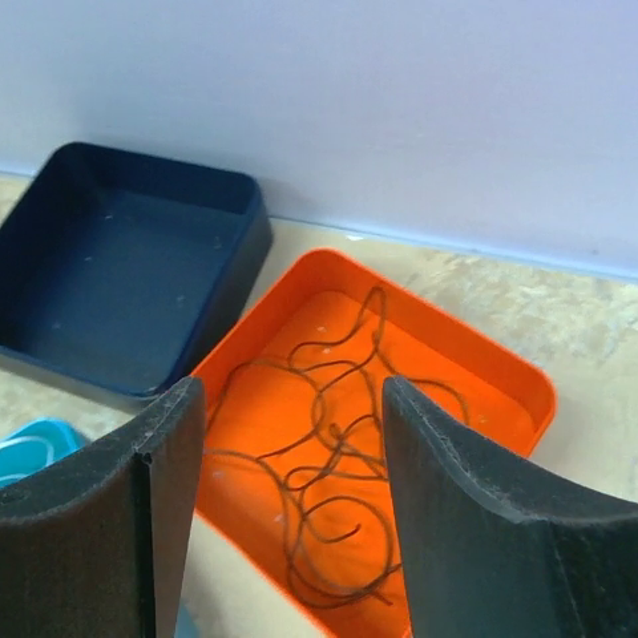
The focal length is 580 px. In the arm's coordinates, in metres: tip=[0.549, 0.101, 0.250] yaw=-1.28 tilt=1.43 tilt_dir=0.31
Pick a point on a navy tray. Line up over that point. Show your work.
Navy tray: pixel (101, 295)
Spot straight below the gripper: (348, 547)
Offset right in the image: about -0.188 m
Offset up in the image: about 0.193 m
Image right, in the arm's axes = (cos(yaw), sin(yaw)) = (cos(-1.28), sin(-1.28)) = (0.287, -0.958)
Image up, in the arm's axes = (-sin(yaw), cos(yaw)) = (0.958, 0.287)
Move = offset right * image right + offset up * image up = -0.188 * (0.287, -0.958) + 0.193 * (0.958, 0.287) = (0.131, 0.235) m
Target = tip + move = (0.549, 0.101) + (0.131, 0.235) = (0.680, 0.336) m
Distance to move = sqrt(0.131^2 + 0.235^2) = 0.269 m
Lined up before moving (within 0.02 m)? 0.269 >= 0.02, so no
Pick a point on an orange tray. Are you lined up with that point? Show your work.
Orange tray: pixel (433, 348)
Spot straight below the gripper: (348, 547)
Offset right in the image: about 0.065 m
Offset up in the image: about 0.129 m
Image right, in the arm's axes = (cos(yaw), sin(yaw)) = (cos(-1.28), sin(-1.28)) = (0.287, -0.958)
Image up, in the arm's axes = (-sin(yaw), cos(yaw)) = (0.958, 0.287)
Move = offset right * image right + offset up * image up = 0.065 * (0.287, -0.958) + 0.129 * (0.958, 0.287) = (0.142, -0.025) m
Target = tip + move = (0.549, 0.101) + (0.142, -0.025) = (0.691, 0.076) m
Distance to move = sqrt(0.142^2 + (-0.025)^2) = 0.144 m
Lined up (within 0.02 m)? 0.144 >= 0.02, so no
